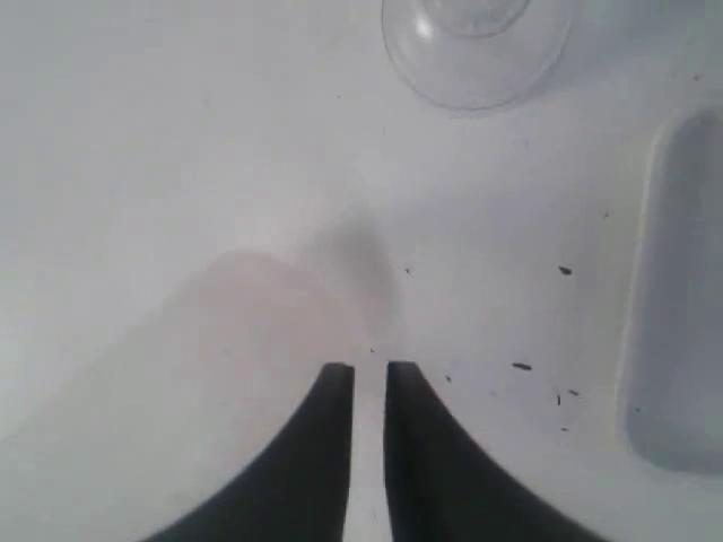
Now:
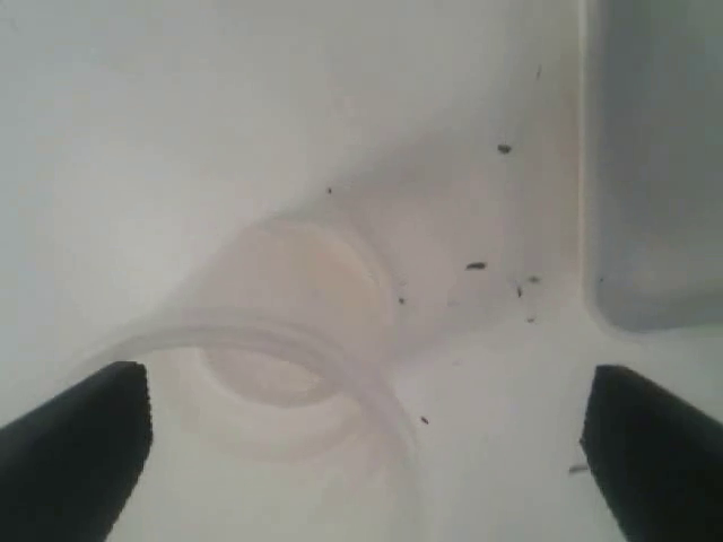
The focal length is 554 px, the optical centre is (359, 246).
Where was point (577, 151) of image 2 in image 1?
[635, 286]
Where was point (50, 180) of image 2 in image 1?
[197, 210]
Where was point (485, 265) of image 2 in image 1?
[529, 368]
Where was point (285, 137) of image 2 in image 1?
[381, 216]
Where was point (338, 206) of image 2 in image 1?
[411, 282]
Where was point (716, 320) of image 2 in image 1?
out of view
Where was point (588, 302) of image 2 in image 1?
[622, 427]
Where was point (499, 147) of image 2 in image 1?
[561, 268]
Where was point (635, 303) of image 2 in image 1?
[669, 441]
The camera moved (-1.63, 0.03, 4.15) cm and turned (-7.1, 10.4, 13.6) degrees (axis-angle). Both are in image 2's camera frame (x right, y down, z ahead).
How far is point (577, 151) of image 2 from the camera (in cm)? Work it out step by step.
Match in image 1: (635, 286)
Lens distortion: small
With the camera's turn undone = (635, 286) rotated by (7.1, -10.4, -13.6) degrees = (514, 167)
Parallax in x = 514 − 577 = -63 px
Pixels from centre = 514 − 359 = 155 px
Depth = (focal length × move right − pixels from centre × move ahead) / parallax = (554 × (-1.63) − 155 × 4.15) / (-63) = (-903.02 − 643.25) / (-63) = -1546.27 / (-63) = 24.5 cm
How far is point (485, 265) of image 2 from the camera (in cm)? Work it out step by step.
Match in image 1: (529, 368)
Lens distortion: small
With the camera's turn undone = (529, 368) rotated by (7.1, -10.4, -13.6) degrees = (437, 265)
Parallax in x = 437 − 485 = -48 px
Pixels from centre = 437 − 359 = 78 px
Depth = (focal length × move right − pixels from centre × move ahead) / parallax = (554 × (-1.63) − 78 × 4.15) / (-48) = (-903.02 − 323.7) / (-48) = -1226.72 / (-48) = 25.6 cm
